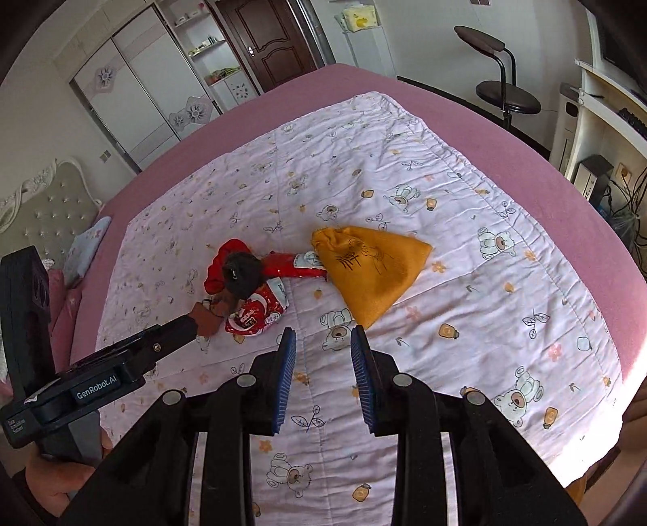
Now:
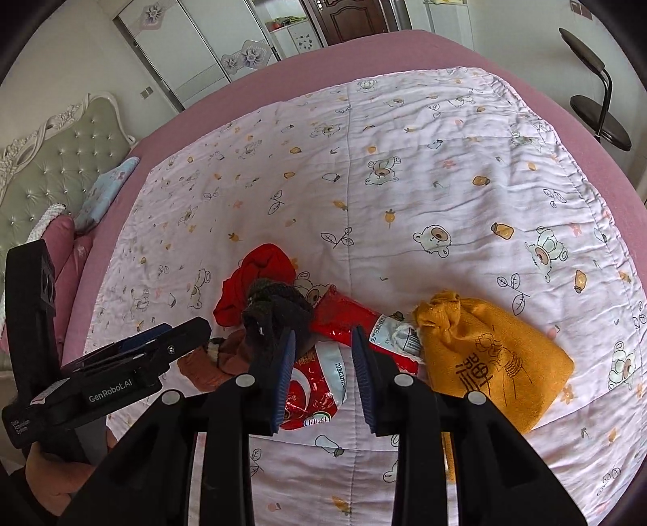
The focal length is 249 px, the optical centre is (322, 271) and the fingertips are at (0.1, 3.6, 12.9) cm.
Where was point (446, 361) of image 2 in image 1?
[331, 257]
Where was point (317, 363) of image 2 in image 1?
[268, 287]
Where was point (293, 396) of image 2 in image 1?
[256, 309]
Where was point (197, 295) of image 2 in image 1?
[190, 285]
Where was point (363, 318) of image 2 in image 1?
[290, 259]
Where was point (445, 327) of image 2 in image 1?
[326, 241]
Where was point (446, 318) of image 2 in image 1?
[324, 236]
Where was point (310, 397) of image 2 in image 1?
[267, 306]
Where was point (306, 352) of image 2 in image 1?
[262, 284]
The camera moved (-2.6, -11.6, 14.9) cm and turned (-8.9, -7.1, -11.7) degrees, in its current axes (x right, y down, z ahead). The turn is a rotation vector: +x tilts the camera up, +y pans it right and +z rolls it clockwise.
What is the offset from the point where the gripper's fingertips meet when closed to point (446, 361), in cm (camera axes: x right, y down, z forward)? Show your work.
Same point in image 1: (331, 257)
Lens distortion: too large to triangulate
Depth ≈ 13.8 cm
Right of the camera ≈ 8.0 cm
Down from the camera ≈ 5.8 cm
Offset = (right, down, depth) - fingertips = (8.0, 5.8, 13.8) - (0.1, 3.6, 12.9) = (7.9, 2.2, 0.9) cm
Between the fingers? no
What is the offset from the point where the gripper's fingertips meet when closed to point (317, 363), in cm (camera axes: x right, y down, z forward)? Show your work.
Same point in image 1: (268, 287)
Lens distortion: small
Corrected for the turn = (268, 287) rotated by (8.9, 7.1, 11.7) degrees = (301, 240)
Shift in y = 240 - 363 = -123 px
Pixels from centre = 240 - 271 = -31 px
Depth = (focal length × move down - pixels from centre × move ahead) / shift = (249 × (-11.6) - (-31) × 14.9) / (-123) = (-2888.4 - (-461.9)) / (-123) = -2426.5 / (-123) = 19.7 cm
Right of the camera ≈ -0.4 cm
Down from the camera ≈ 7.7 cm
Offset = (right, down, depth) - fingertips = (-0.4, 7.7, 19.7) - (0.1, 3.6, 12.9) = (-0.5, 4.1, 6.8) cm
Between the fingers? no
